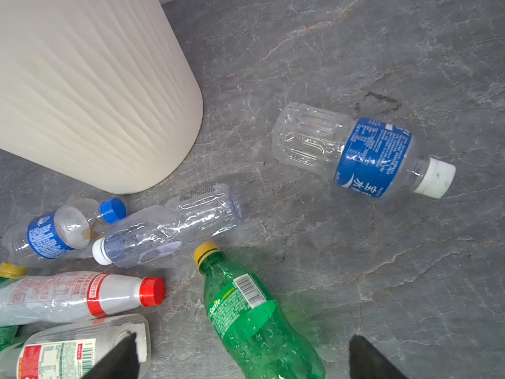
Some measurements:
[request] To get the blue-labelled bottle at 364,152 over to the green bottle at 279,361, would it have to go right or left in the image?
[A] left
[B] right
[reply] A
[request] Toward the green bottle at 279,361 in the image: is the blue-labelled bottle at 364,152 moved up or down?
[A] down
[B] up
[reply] A
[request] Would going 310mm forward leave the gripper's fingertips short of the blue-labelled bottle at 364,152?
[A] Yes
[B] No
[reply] B
